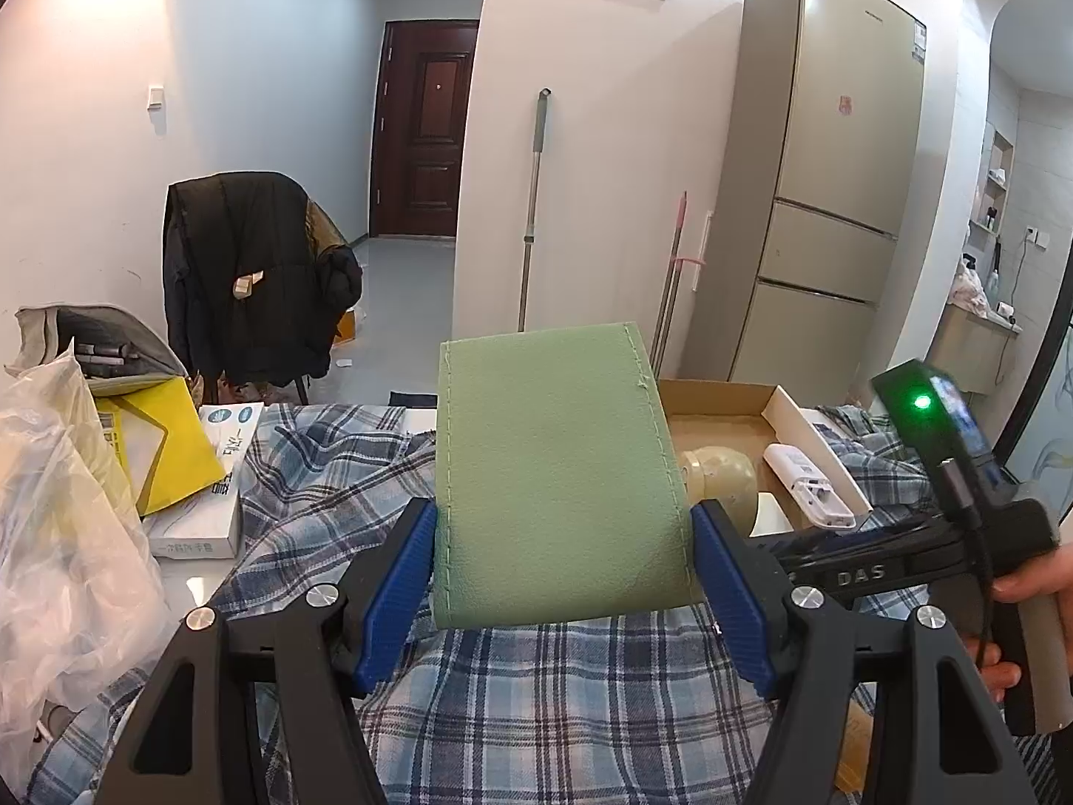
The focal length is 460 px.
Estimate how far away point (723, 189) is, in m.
1.466
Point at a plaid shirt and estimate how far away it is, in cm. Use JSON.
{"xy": [608, 729], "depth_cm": 18.4}
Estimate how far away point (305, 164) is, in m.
2.378
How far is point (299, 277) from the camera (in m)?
1.124
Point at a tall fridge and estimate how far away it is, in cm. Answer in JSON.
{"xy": [805, 222], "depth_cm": 114.0}
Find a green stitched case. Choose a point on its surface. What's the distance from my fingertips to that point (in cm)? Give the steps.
Where the fingertips would meet: at (563, 505), depth ≈ 13.1 cm
Green stitched case: at (563, 509), depth ≈ 11.2 cm
Forward = object depth − fingertip depth = 11.2 − 13.1 = -1.9 cm
Right of the fingertips ≈ 0.0 cm
Down from the fingertips ≈ -0.4 cm
Distance = √(forward² + right² + down²) = √((-1.9)² + 0.0² + (-0.4)²) = 1.9 cm
